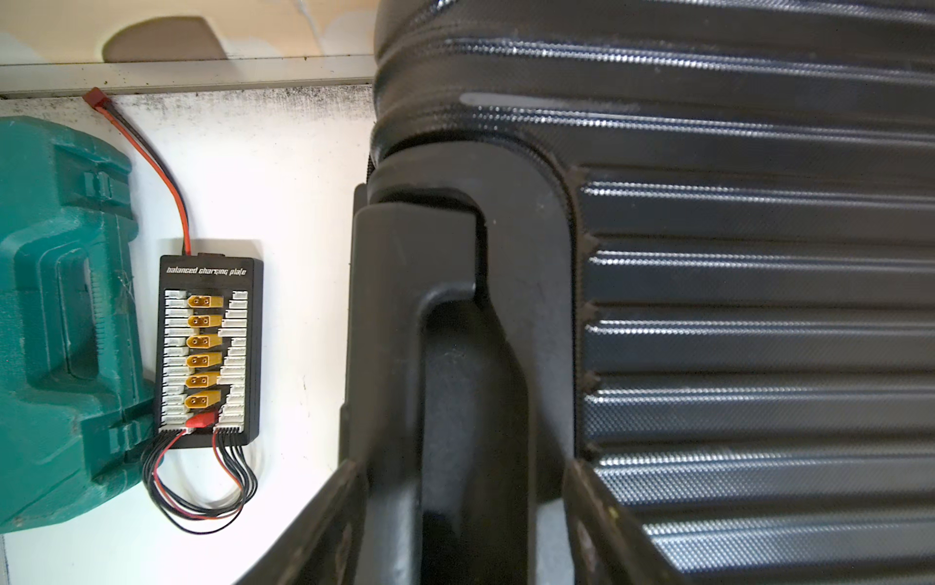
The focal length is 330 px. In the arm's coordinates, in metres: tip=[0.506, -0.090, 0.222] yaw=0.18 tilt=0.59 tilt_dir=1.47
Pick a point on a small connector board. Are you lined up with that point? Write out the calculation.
Small connector board: at (209, 285)
Going straight down, the gripper lands at: (466, 475)
Gap right in the picture: about -0.169 m
Gap up in the picture: about 0.068 m
Picture right, in the arm's axes = (cos(yaw), sin(yaw)) = (cos(0.18), sin(0.18)) = (0.984, 0.179)
Picture up, in the arm's axes = (-sin(yaw), cos(yaw)) = (-0.179, 0.984)
Move = gap right * picture right + gap up * picture up = -0.169 * (0.984, 0.179) + 0.068 * (-0.179, 0.984) = (-0.178, 0.037) m
Goal = tip + move = (0.506, -0.090) + (-0.178, 0.037) = (0.328, -0.053) m
Length of the move = sqrt((-0.178)^2 + 0.037^2) = 0.182 m
Lined up (within 0.02 m)? 0.182 >= 0.02, so no
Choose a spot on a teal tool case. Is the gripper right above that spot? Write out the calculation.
Teal tool case: at (89, 437)
Going straight down, the gripper lands at: (466, 475)
Gap right in the picture: about -0.216 m
Gap up in the picture: about -0.028 m (as if seen from straight overhead; perspective puts the point's pixel above the landing spot)
Picture right, in the arm's axes = (cos(yaw), sin(yaw)) = (cos(0.18), sin(0.18)) = (0.984, 0.179)
Picture up, in the arm's axes = (-sin(yaw), cos(yaw)) = (-0.179, 0.984)
Move = gap right * picture right + gap up * picture up = -0.216 * (0.984, 0.179) + (-0.028) * (-0.179, 0.984) = (-0.208, -0.066) m
Goal = tip + move = (0.506, -0.090) + (-0.208, -0.066) = (0.298, -0.156) m
Length of the move = sqrt((-0.208)^2 + (-0.066)^2) = 0.218 m
Lined up (within 0.02 m)? 0.218 >= 0.02, so no
